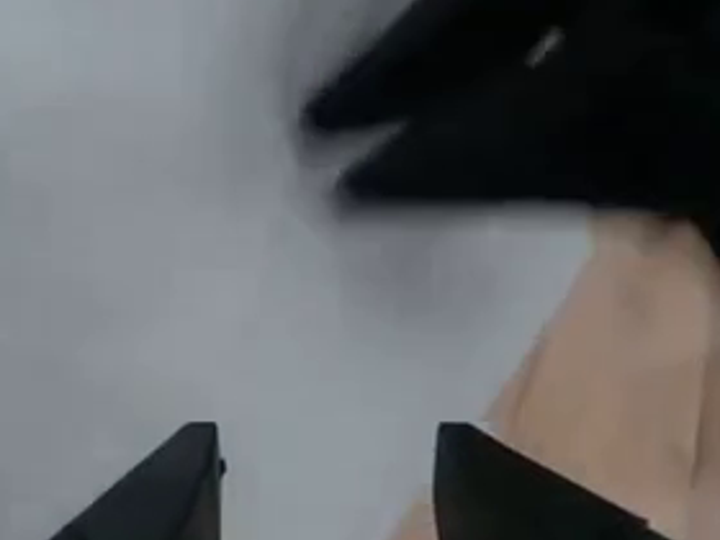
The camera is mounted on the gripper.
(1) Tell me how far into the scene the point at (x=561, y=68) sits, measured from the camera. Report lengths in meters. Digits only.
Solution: 0.199
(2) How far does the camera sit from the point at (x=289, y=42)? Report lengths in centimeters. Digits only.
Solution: 31.6
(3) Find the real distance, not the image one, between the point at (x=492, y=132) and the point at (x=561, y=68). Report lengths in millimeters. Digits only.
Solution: 21
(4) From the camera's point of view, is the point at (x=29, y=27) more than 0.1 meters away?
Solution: Yes.
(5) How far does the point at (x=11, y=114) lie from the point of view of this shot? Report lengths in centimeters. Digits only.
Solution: 21.8
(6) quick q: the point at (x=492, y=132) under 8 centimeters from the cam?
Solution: No.
